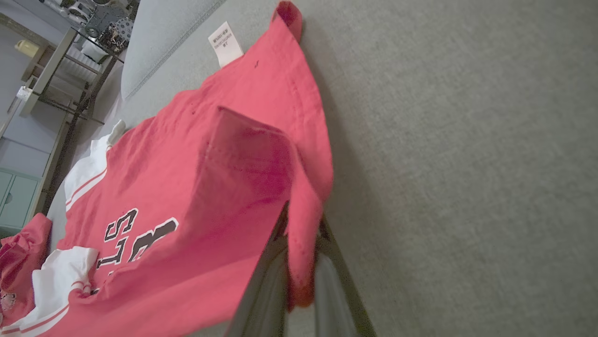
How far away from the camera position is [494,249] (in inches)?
4.02

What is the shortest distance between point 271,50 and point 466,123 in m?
0.140

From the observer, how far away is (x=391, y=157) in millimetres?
127

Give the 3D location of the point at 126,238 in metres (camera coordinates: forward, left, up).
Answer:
(0.224, 0.172, -0.050)

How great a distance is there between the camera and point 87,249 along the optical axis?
0.810ft

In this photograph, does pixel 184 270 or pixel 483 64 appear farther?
pixel 184 270

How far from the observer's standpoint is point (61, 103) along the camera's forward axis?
2138 mm

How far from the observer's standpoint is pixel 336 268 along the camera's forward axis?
73 mm

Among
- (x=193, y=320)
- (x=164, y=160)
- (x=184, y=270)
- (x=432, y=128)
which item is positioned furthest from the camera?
(x=164, y=160)

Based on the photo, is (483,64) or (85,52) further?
(85,52)

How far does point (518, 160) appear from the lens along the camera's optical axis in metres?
0.102

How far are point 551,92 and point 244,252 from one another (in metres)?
0.177

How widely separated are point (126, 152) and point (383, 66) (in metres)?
0.292

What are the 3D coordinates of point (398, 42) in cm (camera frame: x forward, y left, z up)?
(14.2, -6.1, 9.0)

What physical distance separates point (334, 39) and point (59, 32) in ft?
14.393

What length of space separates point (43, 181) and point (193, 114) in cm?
249.3

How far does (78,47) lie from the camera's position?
2.519 metres

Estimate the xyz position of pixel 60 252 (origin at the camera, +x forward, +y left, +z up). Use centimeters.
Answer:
(28.6, 31.1, -8.4)

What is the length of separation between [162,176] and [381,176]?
7.85 inches

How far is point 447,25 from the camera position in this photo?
0.129 meters

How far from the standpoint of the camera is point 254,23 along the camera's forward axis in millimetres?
232

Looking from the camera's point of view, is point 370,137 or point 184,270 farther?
point 184,270

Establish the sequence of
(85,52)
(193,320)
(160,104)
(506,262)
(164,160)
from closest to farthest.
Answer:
(506,262) → (193,320) → (164,160) → (160,104) → (85,52)
